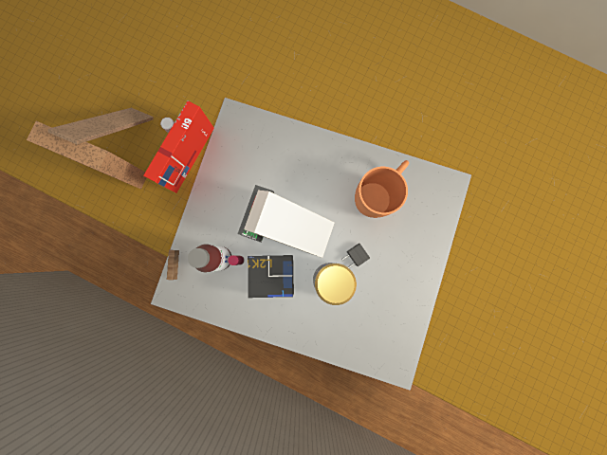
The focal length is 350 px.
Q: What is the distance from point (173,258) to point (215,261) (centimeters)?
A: 13.2 cm.
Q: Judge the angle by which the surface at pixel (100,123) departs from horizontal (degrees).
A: 54°.
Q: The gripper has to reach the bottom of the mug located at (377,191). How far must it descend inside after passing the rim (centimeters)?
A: 9.0 cm.
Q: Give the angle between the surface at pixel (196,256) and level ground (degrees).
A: 0°.
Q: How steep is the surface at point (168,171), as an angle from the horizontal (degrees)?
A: 89°.
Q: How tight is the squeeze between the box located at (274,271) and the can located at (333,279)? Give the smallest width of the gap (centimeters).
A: 3.7 cm.
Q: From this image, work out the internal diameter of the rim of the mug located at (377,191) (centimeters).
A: 7.7 cm.
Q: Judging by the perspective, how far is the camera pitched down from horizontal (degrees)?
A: 85°.
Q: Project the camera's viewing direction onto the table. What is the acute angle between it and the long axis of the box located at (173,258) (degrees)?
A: 2°.
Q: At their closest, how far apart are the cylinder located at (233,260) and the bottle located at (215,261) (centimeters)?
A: 0.6 cm.
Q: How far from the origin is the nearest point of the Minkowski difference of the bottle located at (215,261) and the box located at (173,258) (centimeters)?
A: 5.6 cm.
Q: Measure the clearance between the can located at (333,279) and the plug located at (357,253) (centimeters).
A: 0.6 cm.
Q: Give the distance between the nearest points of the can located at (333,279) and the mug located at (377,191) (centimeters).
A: 10.3 cm.
